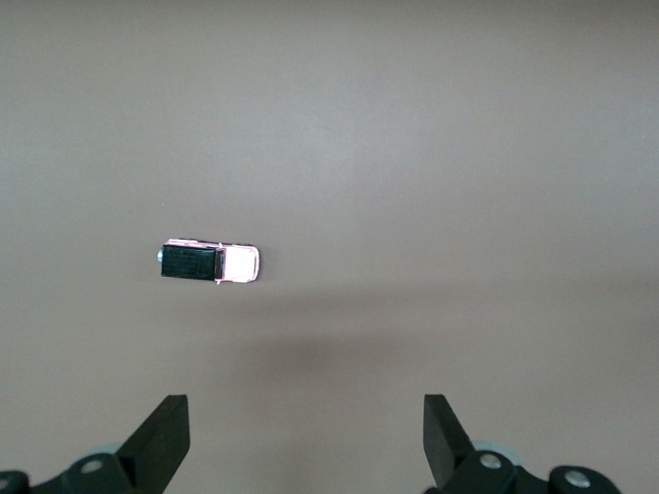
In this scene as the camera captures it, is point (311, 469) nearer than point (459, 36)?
No

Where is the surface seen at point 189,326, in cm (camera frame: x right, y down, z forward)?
(-20.7, 10.9, 57.8)

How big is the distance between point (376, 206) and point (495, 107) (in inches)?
8.39

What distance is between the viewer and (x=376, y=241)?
568 mm

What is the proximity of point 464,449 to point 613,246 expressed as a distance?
1.952ft

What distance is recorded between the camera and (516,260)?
575mm

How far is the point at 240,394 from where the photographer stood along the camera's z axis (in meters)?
0.59

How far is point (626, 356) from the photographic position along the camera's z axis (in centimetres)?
59.6

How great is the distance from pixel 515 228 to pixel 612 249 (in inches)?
5.84

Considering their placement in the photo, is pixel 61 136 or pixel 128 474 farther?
pixel 61 136

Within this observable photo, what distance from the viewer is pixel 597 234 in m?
0.57

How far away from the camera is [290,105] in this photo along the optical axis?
0.54 m

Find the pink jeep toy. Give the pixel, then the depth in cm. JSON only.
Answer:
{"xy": [210, 263], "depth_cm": 52.5}

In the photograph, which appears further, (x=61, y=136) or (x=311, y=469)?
(x=311, y=469)

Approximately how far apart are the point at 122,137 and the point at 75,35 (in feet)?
0.47

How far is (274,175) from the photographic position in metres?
0.55

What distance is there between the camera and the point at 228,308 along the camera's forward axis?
0.57 m

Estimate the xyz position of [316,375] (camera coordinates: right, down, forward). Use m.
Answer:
(-0.024, 0.183, 0.590)
